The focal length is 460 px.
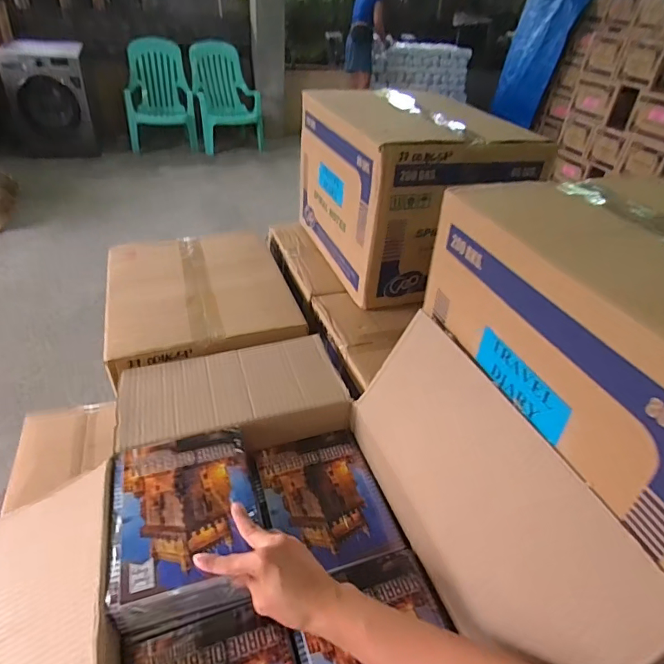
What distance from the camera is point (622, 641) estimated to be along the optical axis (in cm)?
35.6

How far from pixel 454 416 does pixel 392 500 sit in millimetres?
157

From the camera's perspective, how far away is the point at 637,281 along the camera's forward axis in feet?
1.579

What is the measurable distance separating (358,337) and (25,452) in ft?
3.892

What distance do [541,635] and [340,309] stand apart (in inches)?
23.39

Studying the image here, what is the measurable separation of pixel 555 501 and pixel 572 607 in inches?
3.33

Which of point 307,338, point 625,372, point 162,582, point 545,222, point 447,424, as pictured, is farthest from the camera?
point 307,338

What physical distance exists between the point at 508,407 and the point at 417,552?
21.8 cm

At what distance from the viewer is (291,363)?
76.1cm

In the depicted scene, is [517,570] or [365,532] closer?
[517,570]

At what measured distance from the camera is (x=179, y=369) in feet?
2.469

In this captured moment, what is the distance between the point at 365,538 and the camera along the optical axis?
0.573 m

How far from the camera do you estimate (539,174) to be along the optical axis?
0.831 m

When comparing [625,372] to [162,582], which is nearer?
[625,372]

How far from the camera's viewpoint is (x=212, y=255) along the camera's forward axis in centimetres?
106.1

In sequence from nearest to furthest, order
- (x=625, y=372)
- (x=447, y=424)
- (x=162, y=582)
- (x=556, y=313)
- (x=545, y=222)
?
(x=625, y=372), (x=556, y=313), (x=162, y=582), (x=447, y=424), (x=545, y=222)

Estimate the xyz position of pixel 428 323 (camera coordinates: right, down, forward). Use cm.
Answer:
(12.5, -1.0, 60.0)

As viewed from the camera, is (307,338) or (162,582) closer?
(162,582)

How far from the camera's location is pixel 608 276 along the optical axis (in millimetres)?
519

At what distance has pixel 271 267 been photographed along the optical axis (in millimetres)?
1005

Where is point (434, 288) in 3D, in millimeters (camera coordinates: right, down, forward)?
(138, -59, 627)

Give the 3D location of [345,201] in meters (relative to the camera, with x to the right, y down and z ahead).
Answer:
(0.025, -0.251, 0.889)

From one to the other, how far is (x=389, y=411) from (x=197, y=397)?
0.953ft
